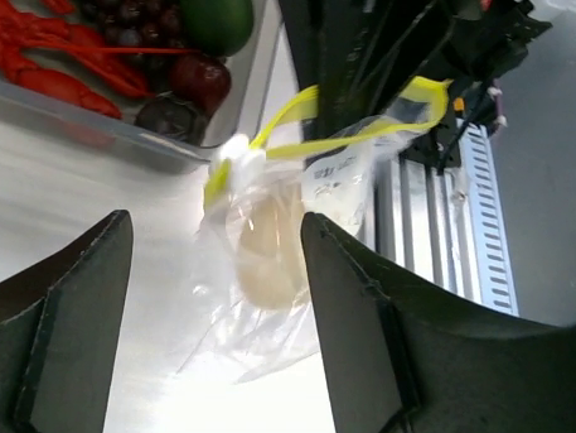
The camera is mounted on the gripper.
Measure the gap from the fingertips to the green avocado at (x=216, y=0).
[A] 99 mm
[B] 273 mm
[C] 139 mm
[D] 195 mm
B
